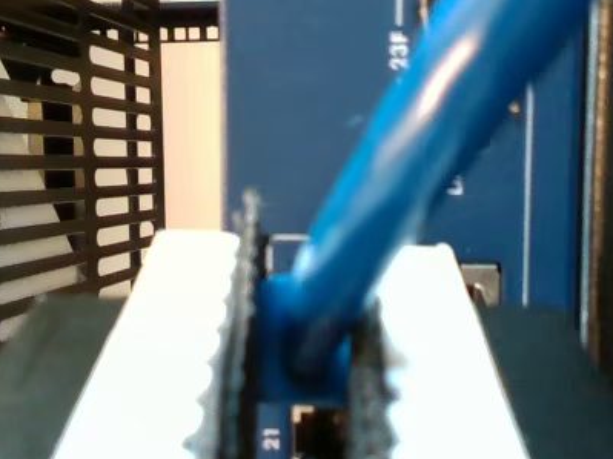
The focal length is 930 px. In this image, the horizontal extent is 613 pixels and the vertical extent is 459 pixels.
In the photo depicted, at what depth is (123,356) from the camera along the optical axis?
85 mm

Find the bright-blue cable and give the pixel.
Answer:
[472,71]

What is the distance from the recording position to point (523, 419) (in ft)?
0.248

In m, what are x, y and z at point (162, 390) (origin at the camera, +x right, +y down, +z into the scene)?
(-0.012, 0.014, 0.079)

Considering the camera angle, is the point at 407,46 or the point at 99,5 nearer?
the point at 407,46

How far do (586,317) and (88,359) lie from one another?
0.200 feet

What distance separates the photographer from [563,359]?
0.084 metres

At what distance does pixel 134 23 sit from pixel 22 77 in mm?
137

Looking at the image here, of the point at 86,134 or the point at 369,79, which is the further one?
the point at 86,134

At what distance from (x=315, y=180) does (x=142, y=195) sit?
480 mm

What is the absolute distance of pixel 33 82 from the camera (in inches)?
17.59

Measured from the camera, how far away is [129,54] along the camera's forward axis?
1.851ft

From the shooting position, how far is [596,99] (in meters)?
0.112

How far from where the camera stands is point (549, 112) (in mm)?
120

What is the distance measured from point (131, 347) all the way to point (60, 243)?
0.393 metres

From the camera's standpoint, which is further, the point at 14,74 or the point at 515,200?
the point at 14,74

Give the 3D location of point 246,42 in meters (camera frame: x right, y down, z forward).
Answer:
(-0.008, -0.025, 0.127)

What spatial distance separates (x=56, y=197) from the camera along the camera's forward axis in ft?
1.495
